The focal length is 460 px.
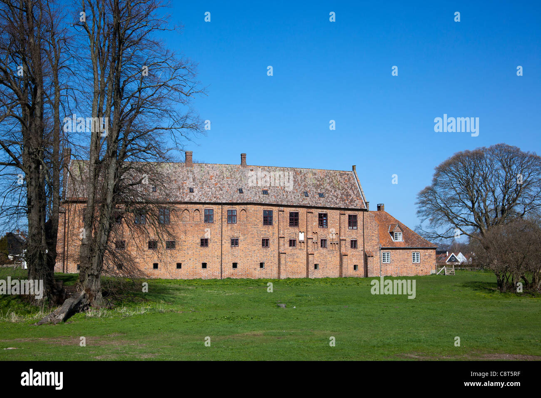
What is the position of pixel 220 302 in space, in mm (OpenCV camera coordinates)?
(-2814, 5802, 25797)

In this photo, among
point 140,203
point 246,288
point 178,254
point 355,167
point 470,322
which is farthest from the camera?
point 355,167

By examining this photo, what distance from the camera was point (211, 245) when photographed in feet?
145

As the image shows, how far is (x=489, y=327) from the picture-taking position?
1733 centimetres

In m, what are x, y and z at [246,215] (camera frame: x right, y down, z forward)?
(-2.40, 1.66, 45.41)

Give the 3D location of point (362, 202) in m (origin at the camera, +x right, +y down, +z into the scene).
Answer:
(9.92, 0.38, 49.69)

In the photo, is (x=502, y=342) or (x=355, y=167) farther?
(x=355, y=167)

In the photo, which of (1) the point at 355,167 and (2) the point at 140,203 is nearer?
(2) the point at 140,203

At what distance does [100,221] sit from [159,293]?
816 cm

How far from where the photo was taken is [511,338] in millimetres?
14438

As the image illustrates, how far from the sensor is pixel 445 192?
5581 centimetres

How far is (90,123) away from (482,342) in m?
19.8

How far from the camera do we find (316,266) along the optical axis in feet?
155

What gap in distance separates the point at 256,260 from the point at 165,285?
41.1 ft

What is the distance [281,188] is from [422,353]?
3623cm

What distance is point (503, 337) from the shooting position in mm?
14750

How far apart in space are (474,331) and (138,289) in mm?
18711

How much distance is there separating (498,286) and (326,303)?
46.1 feet

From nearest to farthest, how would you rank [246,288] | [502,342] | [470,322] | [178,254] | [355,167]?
[502,342]
[470,322]
[246,288]
[178,254]
[355,167]

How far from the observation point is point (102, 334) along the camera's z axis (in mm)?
15859

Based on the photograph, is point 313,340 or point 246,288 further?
point 246,288

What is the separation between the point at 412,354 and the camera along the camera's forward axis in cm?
1198

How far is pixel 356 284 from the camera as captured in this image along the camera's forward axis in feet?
127
